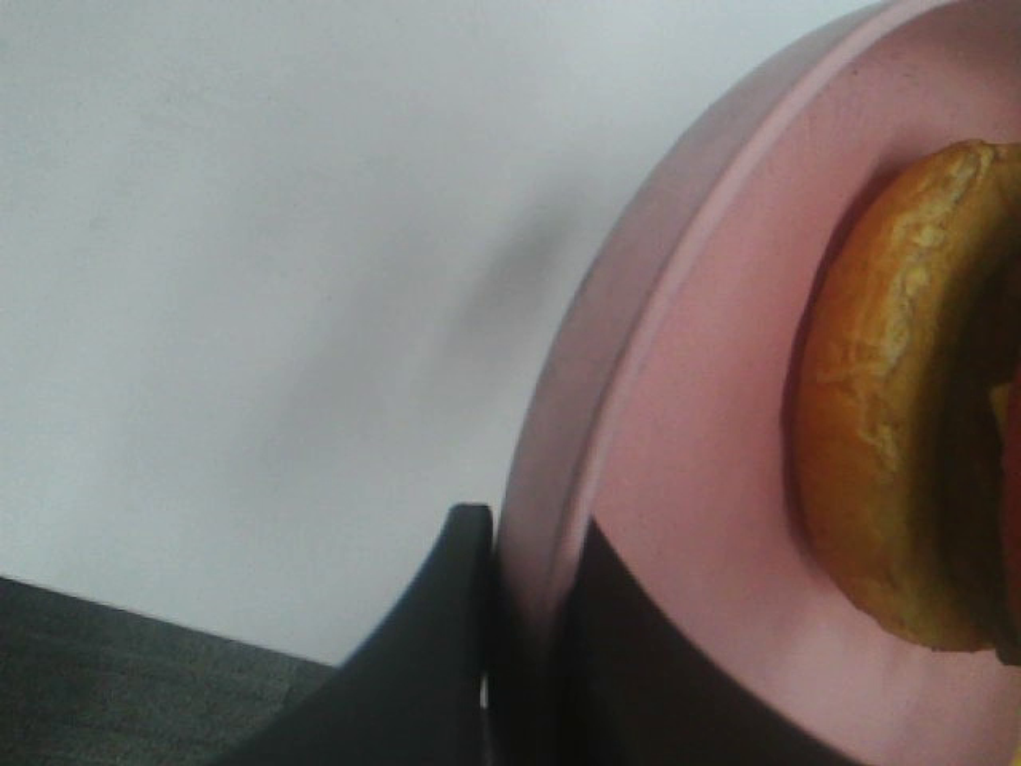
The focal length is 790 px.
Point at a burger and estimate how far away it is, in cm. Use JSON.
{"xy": [910, 415], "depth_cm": 13.9}
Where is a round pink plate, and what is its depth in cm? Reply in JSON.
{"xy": [702, 401], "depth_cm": 14.1}
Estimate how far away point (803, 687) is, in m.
0.158
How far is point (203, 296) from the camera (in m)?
0.215
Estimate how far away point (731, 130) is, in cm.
9.9
